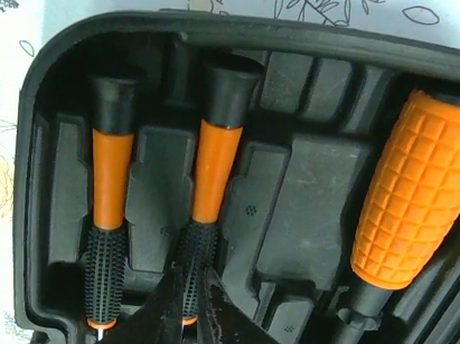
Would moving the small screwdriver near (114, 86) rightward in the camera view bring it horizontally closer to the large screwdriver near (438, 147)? yes
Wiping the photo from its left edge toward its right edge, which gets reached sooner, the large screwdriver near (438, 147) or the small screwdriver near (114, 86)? the small screwdriver
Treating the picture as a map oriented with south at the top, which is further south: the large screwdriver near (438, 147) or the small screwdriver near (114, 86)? the small screwdriver
